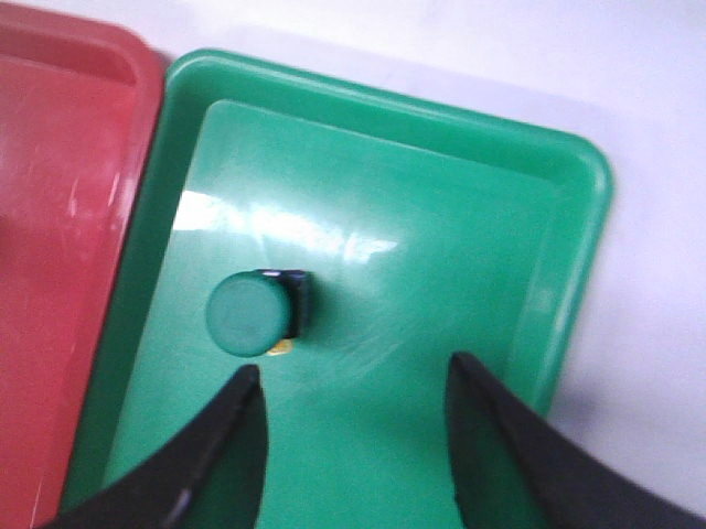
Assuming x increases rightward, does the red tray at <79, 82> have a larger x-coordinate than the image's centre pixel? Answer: no
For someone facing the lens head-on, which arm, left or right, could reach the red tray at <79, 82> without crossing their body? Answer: right
